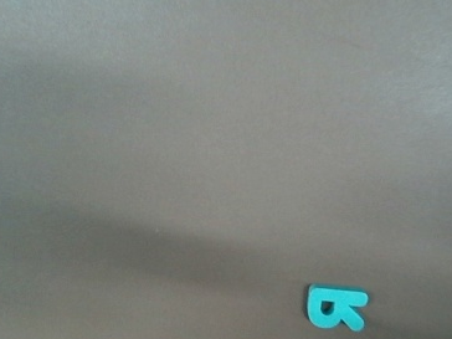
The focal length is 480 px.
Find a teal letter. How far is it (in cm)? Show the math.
Position in the image: (337, 308)
Edges: (306, 305), (357, 310)
Span in pixels = √((357 - 306)² + (310 - 305)²) = 51 px
Physical span ≈ 3.0 cm
Distance = focal length × physical span / span in pixels = 480 × 3.0 / 51 = 28.2 cm
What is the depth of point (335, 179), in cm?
26.9
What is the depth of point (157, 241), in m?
0.28
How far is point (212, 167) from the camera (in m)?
0.27
